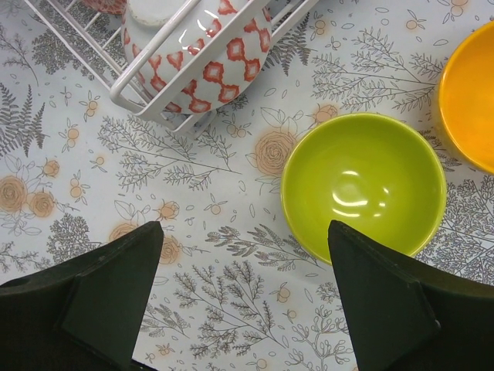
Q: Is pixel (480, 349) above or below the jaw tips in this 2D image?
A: below
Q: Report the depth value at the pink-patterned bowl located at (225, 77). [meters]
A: 0.207
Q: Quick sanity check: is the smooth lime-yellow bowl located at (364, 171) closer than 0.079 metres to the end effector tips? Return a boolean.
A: false
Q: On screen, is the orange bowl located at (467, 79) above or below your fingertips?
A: above
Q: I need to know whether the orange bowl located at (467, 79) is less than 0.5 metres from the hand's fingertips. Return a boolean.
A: true
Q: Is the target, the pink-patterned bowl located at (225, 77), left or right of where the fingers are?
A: left
